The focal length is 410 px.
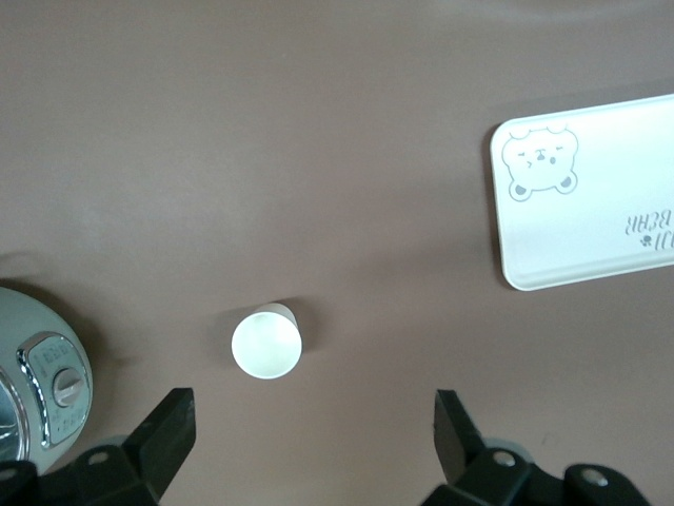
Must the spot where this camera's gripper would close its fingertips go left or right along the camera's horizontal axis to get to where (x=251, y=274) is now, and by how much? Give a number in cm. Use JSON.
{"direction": "left", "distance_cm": 10.4}

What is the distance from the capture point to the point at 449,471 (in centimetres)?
13.1

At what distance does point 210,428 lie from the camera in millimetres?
548

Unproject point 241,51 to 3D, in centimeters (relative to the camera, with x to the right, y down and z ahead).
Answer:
(-11.8, -24.7, 48.5)

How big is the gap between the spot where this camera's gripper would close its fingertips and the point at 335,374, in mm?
397

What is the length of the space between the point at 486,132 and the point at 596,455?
0.496 meters

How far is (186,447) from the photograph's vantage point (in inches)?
5.71

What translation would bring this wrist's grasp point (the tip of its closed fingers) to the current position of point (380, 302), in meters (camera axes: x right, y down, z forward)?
(0.064, -0.004, 0.375)

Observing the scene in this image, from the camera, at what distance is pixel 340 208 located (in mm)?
519

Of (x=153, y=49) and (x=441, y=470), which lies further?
(x=441, y=470)

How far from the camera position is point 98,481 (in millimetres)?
95

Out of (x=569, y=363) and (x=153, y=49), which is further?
(x=569, y=363)

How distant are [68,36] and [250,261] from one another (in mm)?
333

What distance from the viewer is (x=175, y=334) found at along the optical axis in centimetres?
52.7

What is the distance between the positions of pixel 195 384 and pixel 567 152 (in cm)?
57.4

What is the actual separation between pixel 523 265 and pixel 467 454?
479 millimetres

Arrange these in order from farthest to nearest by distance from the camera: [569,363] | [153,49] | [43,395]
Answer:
[569,363] → [153,49] → [43,395]

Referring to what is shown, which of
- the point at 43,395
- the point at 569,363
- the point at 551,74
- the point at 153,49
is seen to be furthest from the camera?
the point at 569,363

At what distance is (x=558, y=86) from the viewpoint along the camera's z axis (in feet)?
1.695

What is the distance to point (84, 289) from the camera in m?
0.511

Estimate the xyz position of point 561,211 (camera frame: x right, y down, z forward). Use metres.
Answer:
(0.294, -0.061, 0.539)

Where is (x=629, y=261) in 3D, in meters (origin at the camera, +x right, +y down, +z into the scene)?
(0.398, 0.006, 0.557)

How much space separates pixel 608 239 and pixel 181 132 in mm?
573

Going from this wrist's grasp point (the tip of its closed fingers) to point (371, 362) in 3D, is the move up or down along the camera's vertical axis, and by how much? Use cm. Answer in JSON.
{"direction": "down", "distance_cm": 7.8}

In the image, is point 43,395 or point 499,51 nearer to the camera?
point 43,395

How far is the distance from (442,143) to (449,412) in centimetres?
44.2

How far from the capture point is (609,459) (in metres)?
0.596
